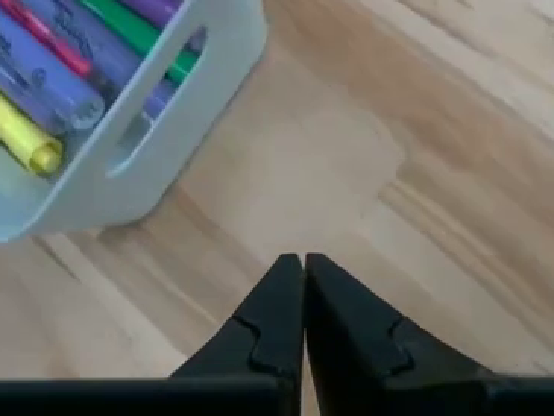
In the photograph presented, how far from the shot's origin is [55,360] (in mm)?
229

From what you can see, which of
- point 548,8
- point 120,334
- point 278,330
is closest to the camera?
point 278,330

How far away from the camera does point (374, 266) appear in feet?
0.662

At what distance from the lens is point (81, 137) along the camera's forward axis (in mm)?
232

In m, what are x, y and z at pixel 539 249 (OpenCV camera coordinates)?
(0.099, 0.016, 0.190)

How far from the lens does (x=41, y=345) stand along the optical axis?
23.1 cm

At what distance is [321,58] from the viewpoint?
0.213 meters

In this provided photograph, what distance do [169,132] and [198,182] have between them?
4.1 centimetres

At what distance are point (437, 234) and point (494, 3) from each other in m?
0.097

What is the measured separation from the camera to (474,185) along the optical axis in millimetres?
196

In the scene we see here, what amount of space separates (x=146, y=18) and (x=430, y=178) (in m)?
0.140

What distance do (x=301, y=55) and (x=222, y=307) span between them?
115mm

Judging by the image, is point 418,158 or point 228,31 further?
point 418,158

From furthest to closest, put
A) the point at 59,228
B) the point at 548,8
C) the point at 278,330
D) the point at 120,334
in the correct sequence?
1. the point at 120,334
2. the point at 548,8
3. the point at 59,228
4. the point at 278,330

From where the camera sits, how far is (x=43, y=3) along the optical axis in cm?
20.4

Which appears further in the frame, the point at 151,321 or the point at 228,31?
the point at 151,321

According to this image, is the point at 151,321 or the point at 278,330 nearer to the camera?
the point at 278,330

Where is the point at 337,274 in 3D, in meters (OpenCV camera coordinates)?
(0.011, 0.012, 0.094)

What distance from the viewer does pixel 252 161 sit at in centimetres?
21.6

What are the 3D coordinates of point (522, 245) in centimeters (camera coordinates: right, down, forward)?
(9.3, 1.4, 19.1)

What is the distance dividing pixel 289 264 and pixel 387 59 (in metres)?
0.138

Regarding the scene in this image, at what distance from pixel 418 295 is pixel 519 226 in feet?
0.153

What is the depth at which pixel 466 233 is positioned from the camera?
196 millimetres
